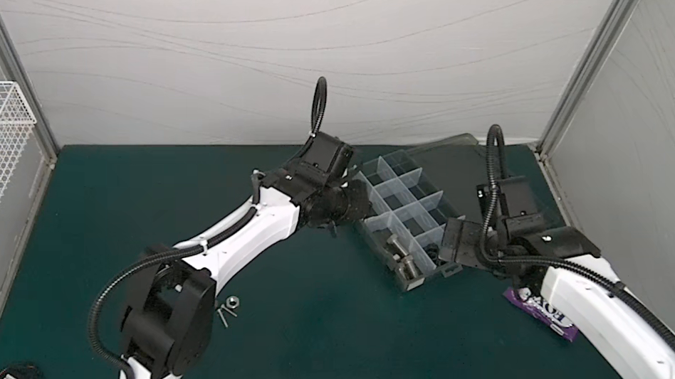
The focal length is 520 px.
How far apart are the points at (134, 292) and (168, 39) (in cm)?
64.7
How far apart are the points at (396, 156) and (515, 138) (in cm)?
32.8
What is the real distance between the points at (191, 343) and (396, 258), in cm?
57.4
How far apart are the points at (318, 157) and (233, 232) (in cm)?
21.0
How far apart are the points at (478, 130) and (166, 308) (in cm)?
96.6
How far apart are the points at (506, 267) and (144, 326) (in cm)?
42.3
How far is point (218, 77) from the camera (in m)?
1.129
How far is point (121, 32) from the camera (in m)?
1.039
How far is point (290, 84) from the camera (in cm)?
114.8
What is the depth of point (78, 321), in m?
0.733
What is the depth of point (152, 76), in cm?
111.9
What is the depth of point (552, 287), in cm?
57.0
